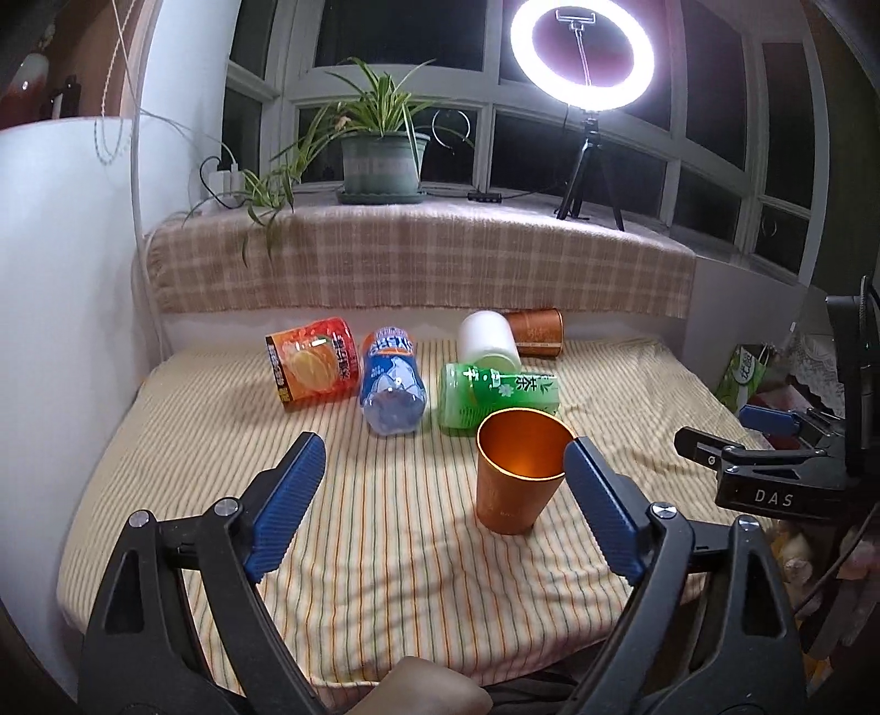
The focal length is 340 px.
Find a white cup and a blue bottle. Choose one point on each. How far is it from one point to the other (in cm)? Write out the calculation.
White cup: pixel (487, 344), depth ≈ 37.6 cm
Blue bottle: pixel (392, 388), depth ≈ 30.1 cm
Gap across the image ≈ 10.4 cm
Depth gap = 37.6 − 30.1 = 7.5 cm
Total distance = √(gap across the image² + depth gap²) = √(10.4² + 7.5²) = 12.8 cm
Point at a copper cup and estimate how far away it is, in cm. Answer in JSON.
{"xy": [521, 443], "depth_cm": 25.4}
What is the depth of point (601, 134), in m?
1.022
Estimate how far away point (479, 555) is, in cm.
21.7
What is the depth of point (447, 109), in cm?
95.8
